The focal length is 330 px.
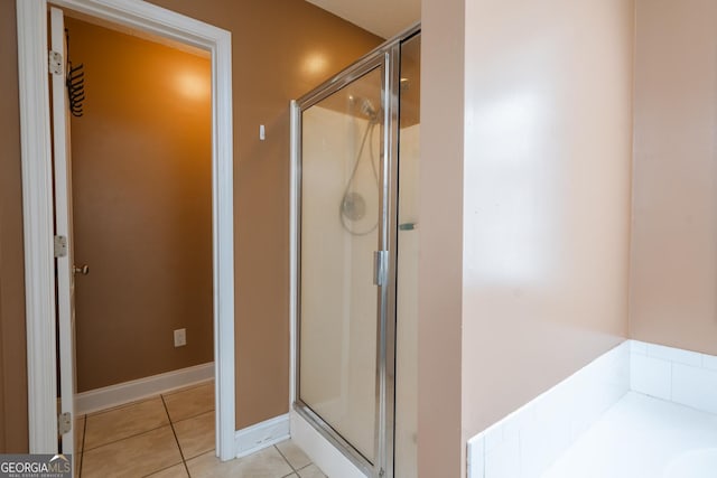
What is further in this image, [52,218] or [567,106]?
[52,218]

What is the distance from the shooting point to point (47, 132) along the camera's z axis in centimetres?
129

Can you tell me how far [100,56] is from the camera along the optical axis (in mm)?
2119

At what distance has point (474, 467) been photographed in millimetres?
604

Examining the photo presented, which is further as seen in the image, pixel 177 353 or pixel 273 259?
pixel 177 353

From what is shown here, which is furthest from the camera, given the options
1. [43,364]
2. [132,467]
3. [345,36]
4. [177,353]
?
[177,353]

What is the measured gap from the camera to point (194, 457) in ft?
5.56

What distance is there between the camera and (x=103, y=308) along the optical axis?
85.1 inches

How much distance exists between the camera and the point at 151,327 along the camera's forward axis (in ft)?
7.70

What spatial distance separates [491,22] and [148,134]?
2.43 m

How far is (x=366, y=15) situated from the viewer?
1990 mm

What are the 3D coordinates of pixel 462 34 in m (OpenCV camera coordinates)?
(0.18, -0.36, 0.57)

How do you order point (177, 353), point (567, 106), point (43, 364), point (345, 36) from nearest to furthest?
point (567, 106) < point (43, 364) < point (345, 36) < point (177, 353)

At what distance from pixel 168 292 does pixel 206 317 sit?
0.34m

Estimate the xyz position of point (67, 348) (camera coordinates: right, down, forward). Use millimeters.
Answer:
(-1250, 472, 1412)

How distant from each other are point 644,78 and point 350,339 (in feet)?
4.96

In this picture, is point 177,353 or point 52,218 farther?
point 177,353

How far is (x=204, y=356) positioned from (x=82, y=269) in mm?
1097

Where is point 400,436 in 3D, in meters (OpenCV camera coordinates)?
(0.16, 0.77, 1.29)

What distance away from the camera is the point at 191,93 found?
2.46m

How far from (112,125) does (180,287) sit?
46.6 inches

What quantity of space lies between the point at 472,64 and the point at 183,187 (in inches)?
95.4

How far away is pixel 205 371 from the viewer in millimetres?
2566
